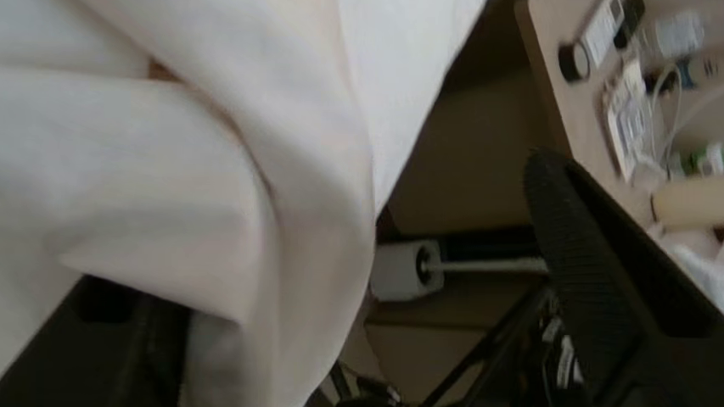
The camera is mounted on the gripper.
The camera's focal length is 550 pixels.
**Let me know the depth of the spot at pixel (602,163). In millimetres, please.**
about 777 mm

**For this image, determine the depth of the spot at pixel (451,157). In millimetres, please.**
about 937 mm

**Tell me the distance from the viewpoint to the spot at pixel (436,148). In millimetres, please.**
about 952 mm

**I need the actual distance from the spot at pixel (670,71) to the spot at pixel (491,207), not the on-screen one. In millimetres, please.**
about 383 mm

